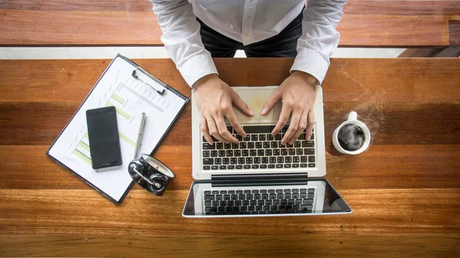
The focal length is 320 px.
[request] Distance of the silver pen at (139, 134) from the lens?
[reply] 79.7 cm.
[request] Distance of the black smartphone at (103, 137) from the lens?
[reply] 80.0 cm.
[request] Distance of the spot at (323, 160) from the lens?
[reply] 76.7 cm.
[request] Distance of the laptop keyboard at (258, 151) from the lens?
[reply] 77.0 cm.
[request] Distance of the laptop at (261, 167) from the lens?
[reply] 76.7 cm.
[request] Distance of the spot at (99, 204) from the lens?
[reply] 78.1 cm.
